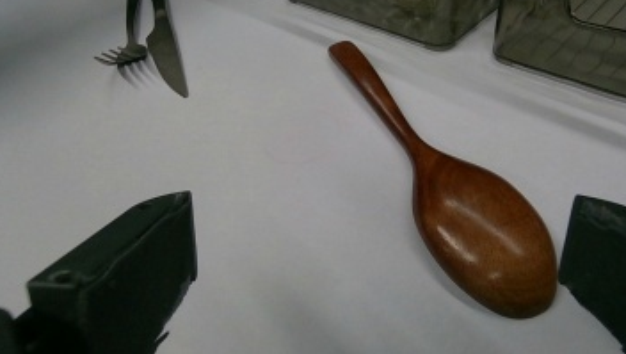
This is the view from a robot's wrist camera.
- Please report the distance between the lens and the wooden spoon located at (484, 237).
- Around 12.6 centimeters
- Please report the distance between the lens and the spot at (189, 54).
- Around 27.8 centimeters
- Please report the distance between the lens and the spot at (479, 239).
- Around 12.7 centimeters
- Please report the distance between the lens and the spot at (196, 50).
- Around 27.9 centimeters
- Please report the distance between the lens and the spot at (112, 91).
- Around 26.6 centimeters
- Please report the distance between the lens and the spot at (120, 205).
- Around 19.3 centimeters
